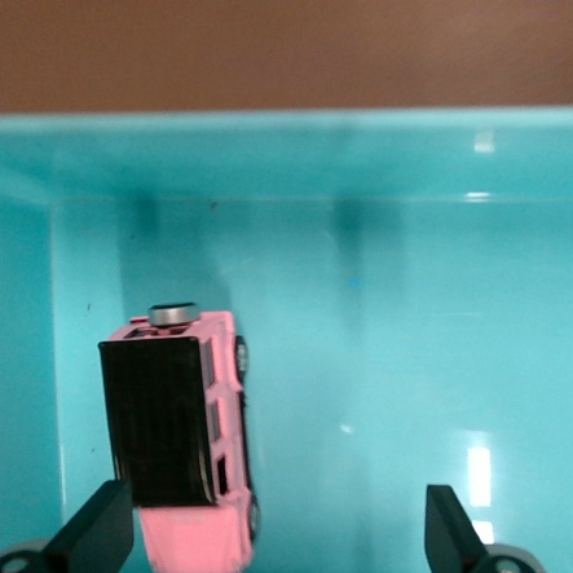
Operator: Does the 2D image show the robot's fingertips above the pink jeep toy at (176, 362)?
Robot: no
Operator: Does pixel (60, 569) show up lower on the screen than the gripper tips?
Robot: yes
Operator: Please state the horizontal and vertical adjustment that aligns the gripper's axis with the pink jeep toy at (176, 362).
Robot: left 4.2 cm; up 3.7 cm
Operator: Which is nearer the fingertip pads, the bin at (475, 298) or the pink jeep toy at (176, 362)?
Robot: pink jeep toy
